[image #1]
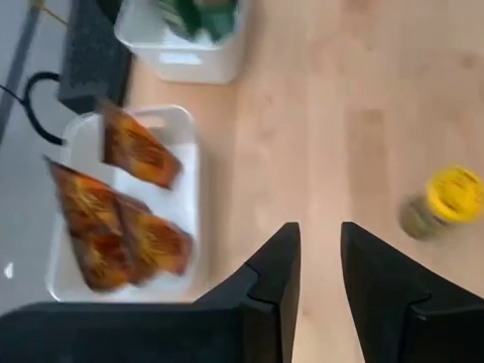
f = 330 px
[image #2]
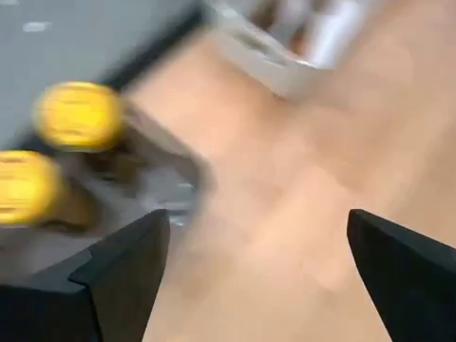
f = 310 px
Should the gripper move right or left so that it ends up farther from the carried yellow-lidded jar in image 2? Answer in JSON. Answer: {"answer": "right"}
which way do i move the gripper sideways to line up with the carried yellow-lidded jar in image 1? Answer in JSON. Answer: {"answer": "right"}
